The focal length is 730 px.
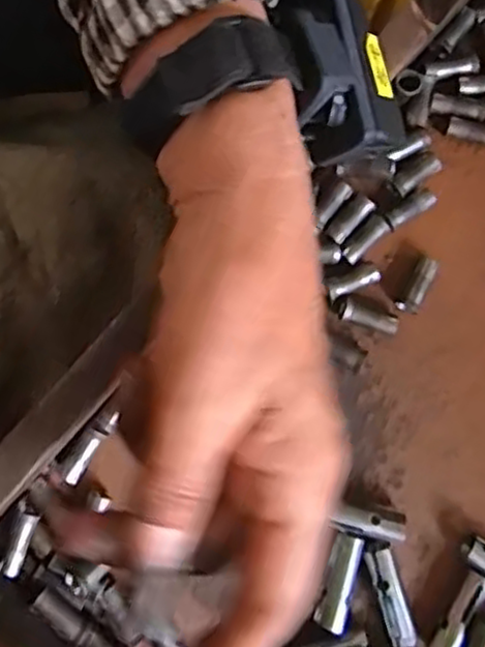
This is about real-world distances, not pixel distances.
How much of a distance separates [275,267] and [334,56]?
0.279 ft

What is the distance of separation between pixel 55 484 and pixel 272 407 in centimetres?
14.9

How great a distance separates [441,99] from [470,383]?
0.128 metres

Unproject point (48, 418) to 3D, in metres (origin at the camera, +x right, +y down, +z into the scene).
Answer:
(-0.074, 0.034, 0.282)

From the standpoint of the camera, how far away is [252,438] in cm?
22.1

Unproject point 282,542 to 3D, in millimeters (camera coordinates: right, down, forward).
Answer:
(10, 60, 226)

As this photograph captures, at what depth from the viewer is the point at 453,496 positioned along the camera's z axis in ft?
1.121

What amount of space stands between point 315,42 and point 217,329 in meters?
0.108

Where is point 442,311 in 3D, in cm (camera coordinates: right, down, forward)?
(8.8, -0.8, 34.2)

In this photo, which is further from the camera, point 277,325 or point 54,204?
point 54,204

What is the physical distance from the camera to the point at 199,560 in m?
0.252

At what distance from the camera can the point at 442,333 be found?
0.342 m

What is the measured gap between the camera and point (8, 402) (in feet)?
1.117

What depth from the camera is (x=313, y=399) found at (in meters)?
0.221

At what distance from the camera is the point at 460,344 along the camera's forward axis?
13.46 inches

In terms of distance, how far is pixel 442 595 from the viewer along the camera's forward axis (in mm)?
338

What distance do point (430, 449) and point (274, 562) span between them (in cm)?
13.6

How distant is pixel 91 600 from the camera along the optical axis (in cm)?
32.7

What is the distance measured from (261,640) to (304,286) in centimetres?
10.1

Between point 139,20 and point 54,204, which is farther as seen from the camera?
point 54,204

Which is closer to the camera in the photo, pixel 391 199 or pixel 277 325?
pixel 277 325
